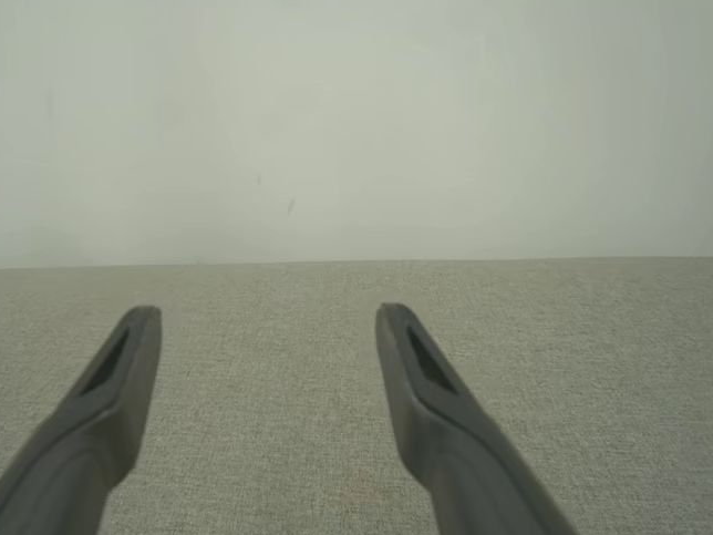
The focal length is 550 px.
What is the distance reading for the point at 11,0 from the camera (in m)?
0.522

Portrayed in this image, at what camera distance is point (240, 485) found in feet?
0.739

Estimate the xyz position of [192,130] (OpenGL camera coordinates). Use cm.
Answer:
(-17.1, 14.4, -56.0)

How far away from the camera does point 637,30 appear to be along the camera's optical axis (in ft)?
1.659

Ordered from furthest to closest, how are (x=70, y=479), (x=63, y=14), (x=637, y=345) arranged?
(x=63, y=14), (x=637, y=345), (x=70, y=479)

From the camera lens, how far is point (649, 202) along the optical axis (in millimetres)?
558

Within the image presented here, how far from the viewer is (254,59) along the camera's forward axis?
53.2cm

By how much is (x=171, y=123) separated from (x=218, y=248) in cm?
14.3

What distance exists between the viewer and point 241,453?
24.1cm

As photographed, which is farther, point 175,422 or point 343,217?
point 343,217

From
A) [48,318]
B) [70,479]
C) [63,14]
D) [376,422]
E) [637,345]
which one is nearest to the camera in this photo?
[70,479]

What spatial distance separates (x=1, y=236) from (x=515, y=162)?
595 mm

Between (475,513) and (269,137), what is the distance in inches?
20.79

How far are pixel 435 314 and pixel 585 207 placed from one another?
288mm

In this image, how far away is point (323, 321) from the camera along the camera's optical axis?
0.343 meters

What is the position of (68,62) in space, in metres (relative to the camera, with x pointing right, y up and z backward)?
(-0.298, 0.214, -0.541)

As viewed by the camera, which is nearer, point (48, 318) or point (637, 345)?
point (637, 345)

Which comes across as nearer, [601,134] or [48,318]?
[48,318]

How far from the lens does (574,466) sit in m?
0.234

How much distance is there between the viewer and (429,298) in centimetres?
37.1

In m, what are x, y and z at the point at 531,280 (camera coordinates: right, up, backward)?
(0.122, -0.010, -0.396)

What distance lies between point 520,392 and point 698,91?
0.392m
